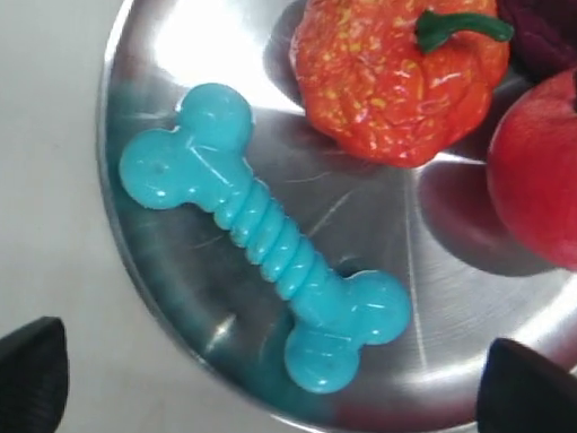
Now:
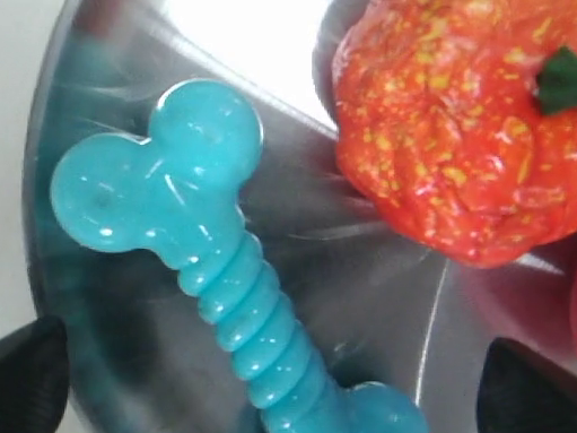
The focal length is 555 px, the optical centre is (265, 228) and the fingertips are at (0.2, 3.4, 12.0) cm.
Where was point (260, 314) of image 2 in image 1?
[273, 231]
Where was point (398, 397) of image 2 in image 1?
[384, 275]
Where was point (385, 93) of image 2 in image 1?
[325, 62]
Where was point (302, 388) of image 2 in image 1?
[311, 277]
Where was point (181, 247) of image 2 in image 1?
[211, 194]
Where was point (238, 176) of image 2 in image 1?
[242, 141]
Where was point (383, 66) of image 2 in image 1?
[319, 45]
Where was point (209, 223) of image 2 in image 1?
[228, 175]
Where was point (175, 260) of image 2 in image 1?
[210, 204]
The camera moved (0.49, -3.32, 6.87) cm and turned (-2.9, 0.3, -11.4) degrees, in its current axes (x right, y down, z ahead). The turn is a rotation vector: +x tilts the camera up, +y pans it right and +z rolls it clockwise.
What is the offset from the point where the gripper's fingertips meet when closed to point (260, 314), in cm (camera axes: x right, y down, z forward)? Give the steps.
Same point in image 1: (273, 231)
Lens distortion: small
Corrected for the turn = (273, 231) rotated by (2.9, -0.3, 11.4) degrees = (272, 204)
Shift in y = 204 - 314 = -110 px
Pixels from centre = 204 - 228 = -24 px
Depth = (focal length * move down - pixels from centre * move ahead) / shift = (555 * (-3.32) - (-24) * 6.87) / (-110) = (-1842.6 - (-164.88)) / (-110) = -1677.72 / (-110) = 15.3 cm
Right of the camera = (x - centre x) * depth / focal length = (260 - 265) * 15.3 / 555 = -0.1 cm
Down from the camera = (y - centre y) * depth / focal length = (314 - 228) * 15.3 / 555 = 2.4 cm
Offset = (right, down, depth) - fingertips = (-0.1, 2.4, 15.3) - (0.2, 3.4, 12.0) = (-0.3, -1.0, 3.3) cm
Is that point where the fingertips would close? no
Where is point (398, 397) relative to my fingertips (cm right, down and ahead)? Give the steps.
Same point in image 1: (384, 275)
Lens distortion: small
Corrected for the turn = (384, 275) rotated by (2.9, -0.3, 11.4) degrees = (372, 269)
Shift in y = 269 - 397 = -128 px
Pixels from centre = 269 - 228 = 41 px
Depth = (focal length * move down - pixels from centre * move ahead) / shift = (555 * (-3.32) - 41 * 6.87) / (-128) = (-1842.6 - 281.67) / (-128) = -2124.27 / (-128) = 16.6 cm
Right of the camera = (x - centre x) * depth / focal length = (398 - 265) * 16.6 / 555 = 4.0 cm
Down from the camera = (y - centre y) * depth / focal length = (397 - 228) * 16.6 / 555 = 5.1 cm
Offset = (right, down, depth) - fingertips = (4.0, 5.1, 16.6) - (0.2, 3.4, 12.0) = (3.8, 1.7, 4.6) cm
Is that point where the fingertips would close? no
